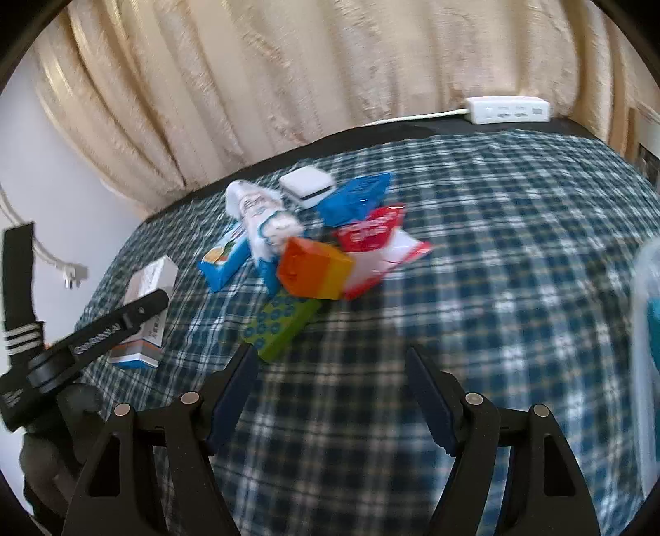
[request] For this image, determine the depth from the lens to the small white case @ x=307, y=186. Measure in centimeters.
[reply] It's about 27.0 cm away.
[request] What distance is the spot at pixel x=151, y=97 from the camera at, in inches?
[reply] 12.5 in or so.
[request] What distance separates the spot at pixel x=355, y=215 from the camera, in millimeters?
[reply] About 200 mm from the camera.
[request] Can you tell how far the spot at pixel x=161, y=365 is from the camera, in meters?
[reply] It's 0.207 m away.
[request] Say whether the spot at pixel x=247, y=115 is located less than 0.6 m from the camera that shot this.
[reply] yes
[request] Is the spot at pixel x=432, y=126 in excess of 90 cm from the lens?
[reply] no
